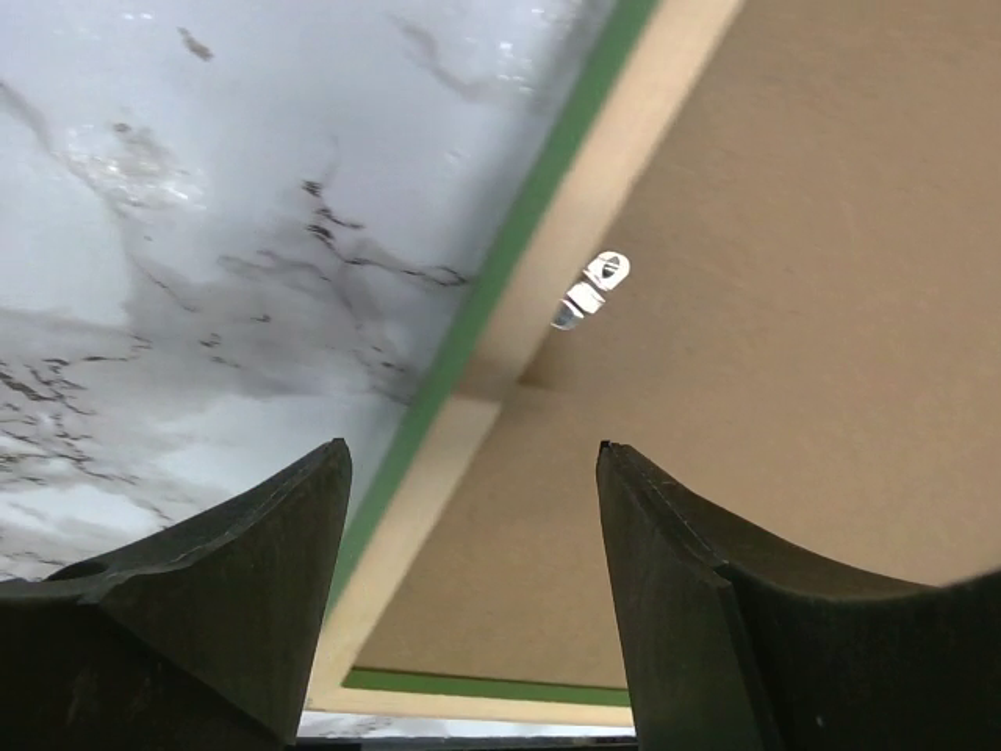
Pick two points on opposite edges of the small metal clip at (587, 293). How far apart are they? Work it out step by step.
Real span ≈ 2.5 cm
Endpoints: (559, 328), (621, 253)
Apparent span = sqrt((621 - 559)^2 + (328 - 253)^2) = 97 px
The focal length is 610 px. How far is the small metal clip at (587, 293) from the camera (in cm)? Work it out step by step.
Depth = focal length * real span / apparent span = 610 * 2.5 / 97 = 15.7 cm
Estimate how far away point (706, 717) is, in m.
0.08
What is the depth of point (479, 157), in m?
0.14
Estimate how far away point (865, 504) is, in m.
0.25
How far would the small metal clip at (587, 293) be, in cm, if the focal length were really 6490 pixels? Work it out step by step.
Depth = focal length * real span / apparent span = 6490 * 2.5 / 97 = 167.3 cm
